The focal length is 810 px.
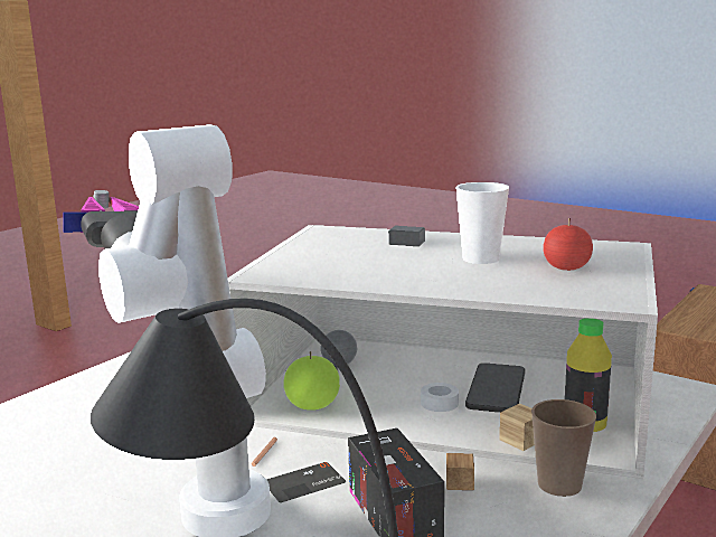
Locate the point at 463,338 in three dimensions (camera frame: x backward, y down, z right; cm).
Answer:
(-130.3, 11.2, 16.9)

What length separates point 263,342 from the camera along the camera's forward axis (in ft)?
3.814

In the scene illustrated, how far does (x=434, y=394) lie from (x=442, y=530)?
31.5 centimetres

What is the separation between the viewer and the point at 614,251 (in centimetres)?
114.0

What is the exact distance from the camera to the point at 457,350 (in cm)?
131.0

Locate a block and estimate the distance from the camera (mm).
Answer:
[460, 471], 930 mm

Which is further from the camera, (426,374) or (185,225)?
(426,374)

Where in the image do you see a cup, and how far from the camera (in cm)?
(481, 219), 107.2 cm

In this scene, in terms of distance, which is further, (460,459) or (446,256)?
(446,256)

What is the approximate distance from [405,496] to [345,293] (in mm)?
278

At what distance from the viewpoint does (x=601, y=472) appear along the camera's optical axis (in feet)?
3.167

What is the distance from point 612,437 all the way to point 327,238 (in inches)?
19.68

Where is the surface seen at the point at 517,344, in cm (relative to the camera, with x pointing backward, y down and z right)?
(-127.8, 11.9, 25.0)

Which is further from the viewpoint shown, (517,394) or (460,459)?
(517,394)

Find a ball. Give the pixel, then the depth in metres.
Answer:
[342,345], 1.232 metres

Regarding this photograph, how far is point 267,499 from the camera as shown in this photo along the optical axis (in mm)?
886

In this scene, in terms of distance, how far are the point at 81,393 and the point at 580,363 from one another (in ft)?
2.365

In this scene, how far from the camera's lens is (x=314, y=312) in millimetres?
1358

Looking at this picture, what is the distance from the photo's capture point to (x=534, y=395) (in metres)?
1.148

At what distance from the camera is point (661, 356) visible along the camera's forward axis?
2.268m

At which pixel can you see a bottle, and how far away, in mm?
[590,370], 1018 mm
